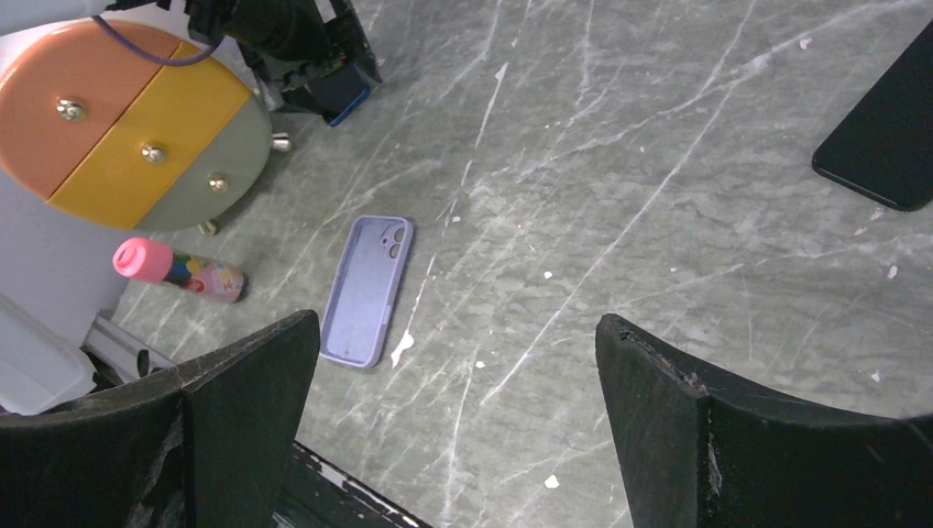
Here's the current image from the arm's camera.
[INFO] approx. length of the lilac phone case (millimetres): 153
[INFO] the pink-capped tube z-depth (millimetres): 469
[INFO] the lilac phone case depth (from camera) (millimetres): 492
